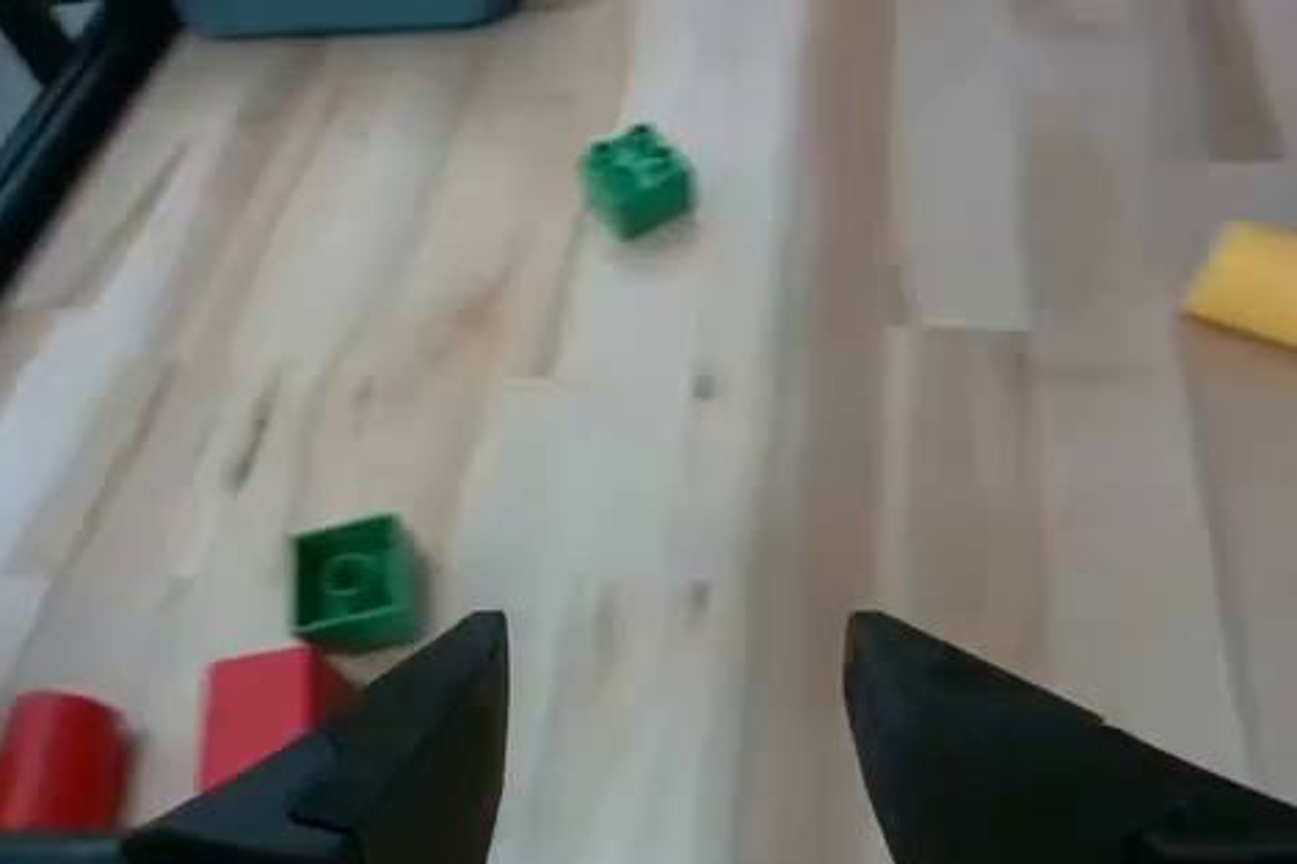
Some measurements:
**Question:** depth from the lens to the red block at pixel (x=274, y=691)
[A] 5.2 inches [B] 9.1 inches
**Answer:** B

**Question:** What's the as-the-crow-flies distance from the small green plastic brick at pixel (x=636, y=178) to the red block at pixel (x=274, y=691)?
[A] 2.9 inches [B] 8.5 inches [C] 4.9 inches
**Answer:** B

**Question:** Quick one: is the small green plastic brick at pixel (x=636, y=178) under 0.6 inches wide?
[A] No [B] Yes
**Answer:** A

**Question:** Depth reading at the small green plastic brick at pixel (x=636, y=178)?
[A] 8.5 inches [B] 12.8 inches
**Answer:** B

